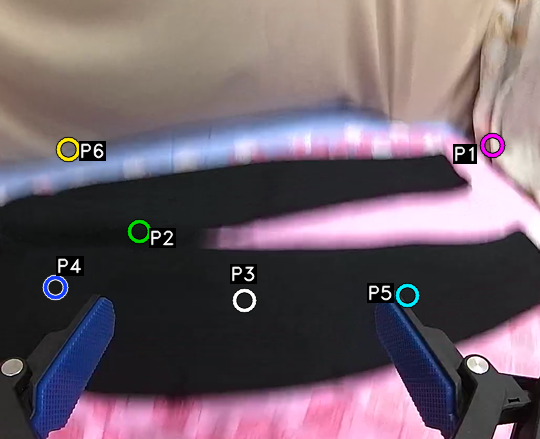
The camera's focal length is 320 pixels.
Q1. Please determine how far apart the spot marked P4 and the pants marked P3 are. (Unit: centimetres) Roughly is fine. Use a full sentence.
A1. The spot marked P4 and the pants marked P3 sit about 19 cm from each other.

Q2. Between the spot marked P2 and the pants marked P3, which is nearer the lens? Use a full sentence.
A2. Of the two, the pants marked P3 and the spot marked P2, the one nearest the camera is the pants marked P3.

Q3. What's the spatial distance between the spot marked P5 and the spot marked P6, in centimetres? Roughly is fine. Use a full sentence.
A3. The spot marked P5 and the spot marked P6 sit about 62 cm from each other.

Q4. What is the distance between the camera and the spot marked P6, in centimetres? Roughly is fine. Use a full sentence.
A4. By my estimate, the spot marked P6 is 54 cm from the camera.

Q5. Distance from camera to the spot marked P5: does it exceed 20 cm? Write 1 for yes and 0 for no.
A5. 1

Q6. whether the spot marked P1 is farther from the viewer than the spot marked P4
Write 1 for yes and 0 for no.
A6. 1

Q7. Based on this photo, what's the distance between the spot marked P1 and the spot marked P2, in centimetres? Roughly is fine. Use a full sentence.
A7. Taking depth into account, the spot marked P1 and the spot marked P2 are 56 cm apart.

